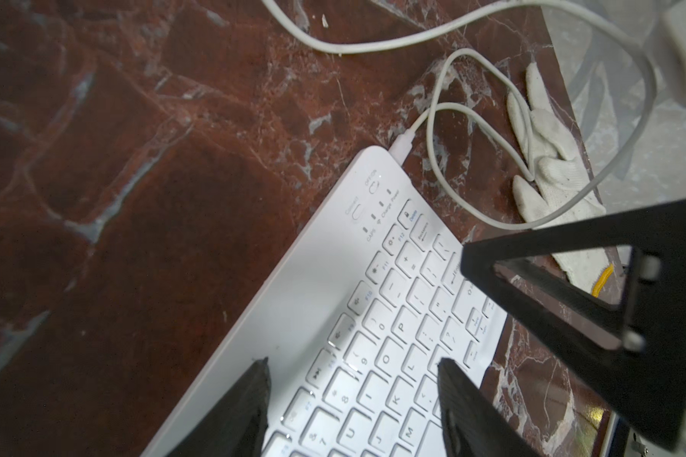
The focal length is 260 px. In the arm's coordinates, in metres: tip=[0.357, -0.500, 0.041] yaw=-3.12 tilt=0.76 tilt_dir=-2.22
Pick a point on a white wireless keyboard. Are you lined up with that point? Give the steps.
White wireless keyboard: at (365, 305)
Where the gripper would land if lowered vertically: (325, 351)
Error right in the picture ≈ 0.020 m
Error up in the picture ≈ 0.018 m
Picture right, in the arm's axes = (cos(yaw), sin(yaw)) = (cos(-3.12), sin(-3.12)) = (-1.000, -0.022)
Picture up, in the arm's axes = (-sin(yaw), cos(yaw)) = (0.022, -1.000)
Move = error right × picture right + error up × picture up = 0.020 × (-1.000, -0.022) + 0.018 × (0.022, -1.000) = (-0.020, -0.018) m
Goal = tip + move = (0.357, -0.500) + (-0.020, -0.018) = (0.337, -0.518) m
Distance to move = √((-0.020)² + (-0.018)²) = 0.027 m
Lined up (within 0.02 m)? 0.027 ≥ 0.02, so no
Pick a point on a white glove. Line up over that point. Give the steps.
White glove: at (561, 173)
Where the gripper would land if lowered vertically: (325, 351)
Error right in the picture ≈ 0.214 m
Error up in the picture ≈ 0.105 m
Picture right, in the arm's axes = (cos(yaw), sin(yaw)) = (cos(-3.12), sin(-3.12)) = (-1.000, -0.022)
Picture up, in the arm's axes = (-sin(yaw), cos(yaw)) = (0.022, -1.000)
Move = error right × picture right + error up × picture up = 0.214 × (-1.000, -0.022) + 0.105 × (0.022, -1.000) = (-0.212, -0.110) m
Goal = tip + move = (0.357, -0.500) + (-0.212, -0.110) = (0.145, -0.610) m
Distance to move = √((-0.212)² + (-0.110)²) = 0.239 m
Lined up already (within 0.02 m)? 0.239 ≥ 0.02, so no
